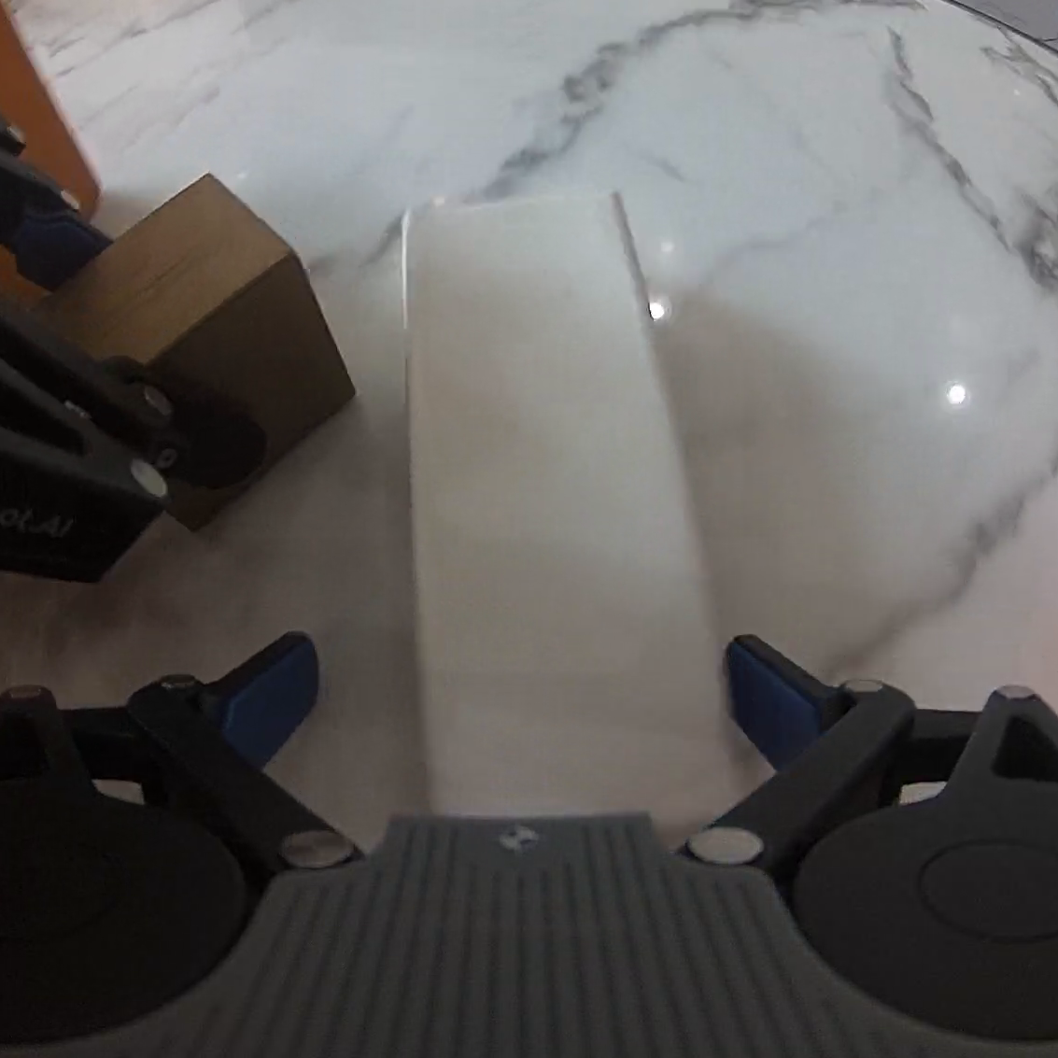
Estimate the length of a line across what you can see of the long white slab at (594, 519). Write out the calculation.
Actual span ≈ 5.5 cm
Edges: (411, 538), (693, 509)
Span in the image = √((693 − 411)² + (538 − 509)²) = 283 px
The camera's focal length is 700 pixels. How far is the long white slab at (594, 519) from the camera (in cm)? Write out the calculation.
Distance from the camera = focal length × actual span ÷ span in the image = 700 × 5.5 ÷ 283 = 13.6 cm
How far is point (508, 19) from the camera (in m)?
0.260
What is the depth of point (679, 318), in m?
0.193
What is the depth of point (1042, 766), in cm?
6.4
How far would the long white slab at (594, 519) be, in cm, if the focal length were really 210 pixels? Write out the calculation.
Distance from the camera = focal length × actual span ÷ span in the image = 210 × 5.5 ÷ 283 = 4.1 cm
